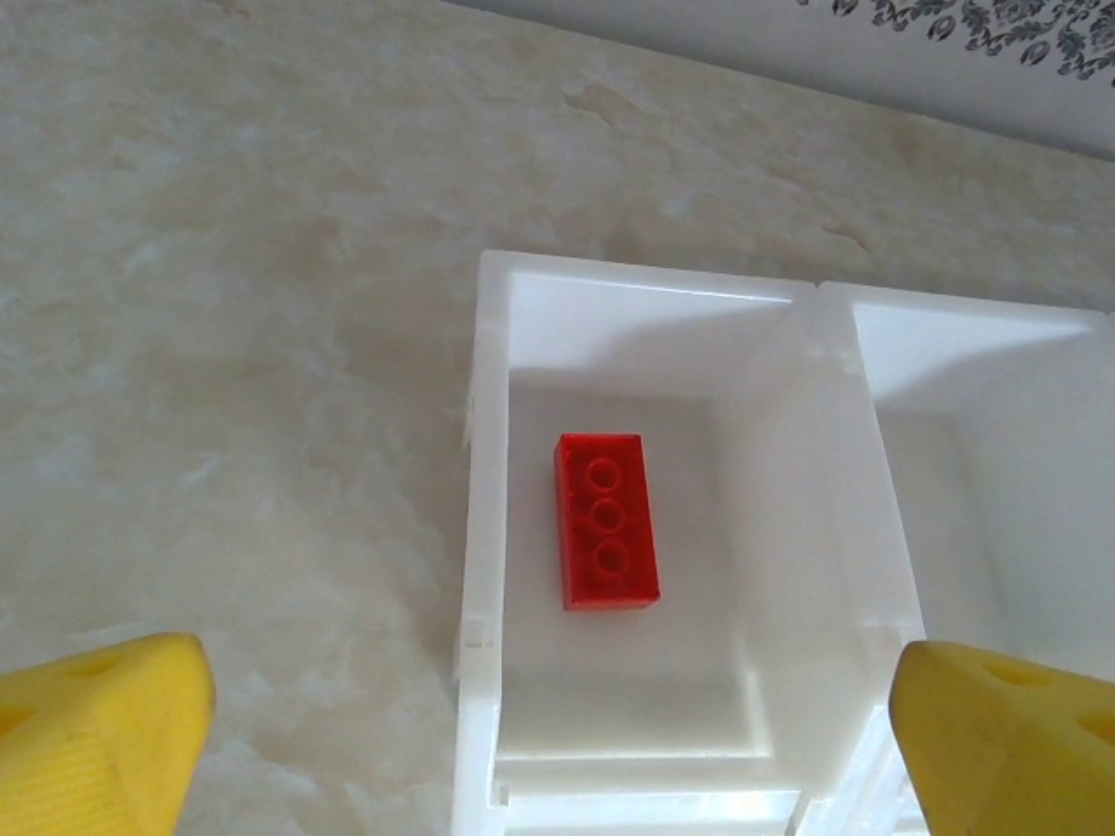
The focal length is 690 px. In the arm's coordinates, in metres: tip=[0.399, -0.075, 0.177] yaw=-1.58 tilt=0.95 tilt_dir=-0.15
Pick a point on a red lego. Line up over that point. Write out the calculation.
Red lego: pixel (610, 566)
Where the gripper would land: (480, 720)
Gap right in the image ≈ 0.049 m
Gap up in the image ≈ 0.056 m
Image right, in the arm's axes = (cos(yaw), sin(yaw)) = (cos(-1.58), sin(-1.58)) = (-0.009, -1.000)
Image up, in the arm's axes = (-sin(yaw), cos(yaw)) = (1.000, -0.009)
Move = gap right * image right + gap up * image up = 0.049 * (-0.009, -1.000) + 0.056 * (1.000, -0.009) = (0.056, -0.050) m
New position = tip + move = (0.399, -0.075) + (0.056, -0.050) = (0.455, -0.125) m
Distance to move = sqrt(0.056^2 + (-0.050)^2) = 0.075 m
Lined up before moving (within 0.02 m)? 0.075 >= 0.02, so no
